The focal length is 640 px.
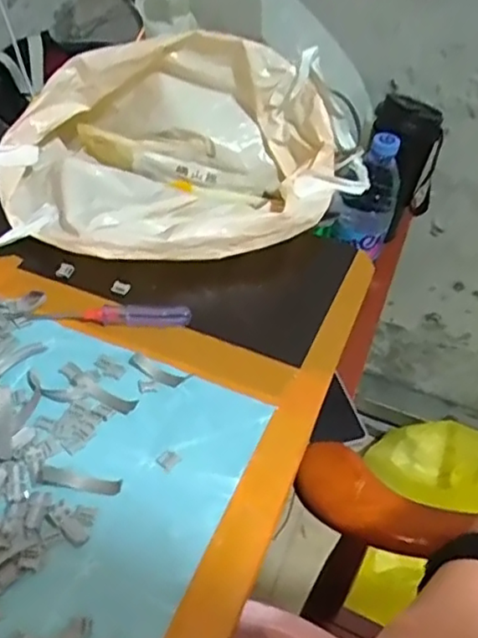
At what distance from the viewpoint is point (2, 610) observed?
13.40 inches

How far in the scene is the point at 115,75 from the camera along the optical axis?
2.065 feet

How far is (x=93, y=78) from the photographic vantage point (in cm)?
62.8

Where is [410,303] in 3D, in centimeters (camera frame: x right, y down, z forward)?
(34.9, -3.0, 133.5)

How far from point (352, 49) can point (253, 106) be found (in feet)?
1.70

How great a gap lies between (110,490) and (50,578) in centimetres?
6.5

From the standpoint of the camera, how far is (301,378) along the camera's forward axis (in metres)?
0.49

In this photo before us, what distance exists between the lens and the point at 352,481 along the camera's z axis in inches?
20.83

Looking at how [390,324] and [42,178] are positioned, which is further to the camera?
[390,324]

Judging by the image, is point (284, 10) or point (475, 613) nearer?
point (475, 613)

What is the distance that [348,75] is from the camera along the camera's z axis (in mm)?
921

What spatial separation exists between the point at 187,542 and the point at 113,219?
298 mm

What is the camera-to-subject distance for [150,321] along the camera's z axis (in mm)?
511

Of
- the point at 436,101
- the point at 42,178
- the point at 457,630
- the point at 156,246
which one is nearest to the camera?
the point at 457,630

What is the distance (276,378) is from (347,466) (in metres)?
0.12

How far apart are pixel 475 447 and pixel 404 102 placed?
0.69 metres

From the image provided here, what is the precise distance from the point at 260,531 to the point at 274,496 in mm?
27

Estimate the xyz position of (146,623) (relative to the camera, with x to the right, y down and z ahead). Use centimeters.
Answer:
(-5.1, 16.8, 34.6)

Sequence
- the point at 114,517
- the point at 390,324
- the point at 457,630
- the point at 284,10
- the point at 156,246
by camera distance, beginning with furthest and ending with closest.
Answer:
the point at 390,324, the point at 284,10, the point at 156,246, the point at 114,517, the point at 457,630

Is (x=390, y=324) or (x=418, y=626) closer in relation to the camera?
(x=418, y=626)

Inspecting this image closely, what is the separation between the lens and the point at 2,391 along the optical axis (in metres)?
0.43

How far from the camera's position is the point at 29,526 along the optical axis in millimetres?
377

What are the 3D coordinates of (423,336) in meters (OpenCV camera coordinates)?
(0.381, 0.038, 1.357)
